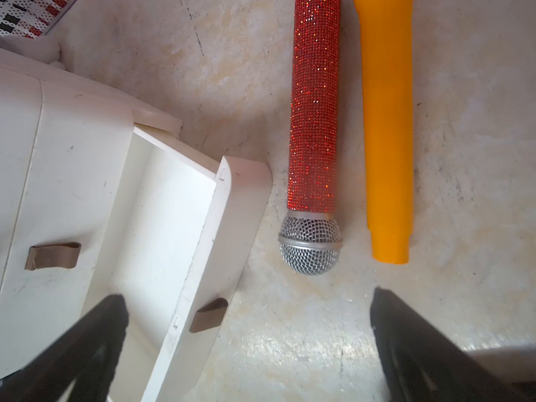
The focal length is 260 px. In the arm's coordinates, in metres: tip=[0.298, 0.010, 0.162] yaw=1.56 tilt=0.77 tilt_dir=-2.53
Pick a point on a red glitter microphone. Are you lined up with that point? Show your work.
Red glitter microphone: at (310, 238)
Spot straight below the gripper: (320, 261)
Offset right in the image ≈ -0.005 m
Offset up in the image ≈ 0.016 m
Image right, in the arm's axes = (cos(yaw), sin(yaw)) = (cos(1.56), sin(1.56)) = (0.011, 1.000)
Image up, in the arm's axes = (-sin(yaw), cos(yaw)) = (-1.000, 0.011)
Move = offset right * image right + offset up * image up = -0.005 * (0.011, 1.000) + 0.016 * (-1.000, 0.011) = (-0.016, -0.005) m
Goal = tip + move = (0.298, 0.010) + (-0.016, -0.005) = (0.282, 0.005) m
Distance to move = sqrt((-0.016)^2 + (-0.005)^2) = 0.017 m
Lined up (within 0.02 m)? 0.017 < 0.02, so yes
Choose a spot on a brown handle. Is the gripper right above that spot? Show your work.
Brown handle: at (58, 254)
Spot straight below the gripper: (320, 261)
Offset right in the image ≈ -0.195 m
Offset up in the image ≈ 0.000 m
Image right, in the arm's axes = (cos(yaw), sin(yaw)) = (cos(1.56), sin(1.56)) = (0.011, 1.000)
Image up, in the arm's axes = (-sin(yaw), cos(yaw)) = (-1.000, 0.011)
Move = offset right * image right + offset up * image up = -0.195 * (0.011, 1.000) + 0.000 * (-1.000, 0.011) = (-0.002, -0.195) m
Goal = tip + move = (0.298, 0.010) + (-0.002, -0.195) = (0.296, -0.185) m
Distance to move = sqrt((-0.002)^2 + (-0.195)^2) = 0.195 m
Lined up (within 0.02 m)? 0.195 >= 0.02, so no
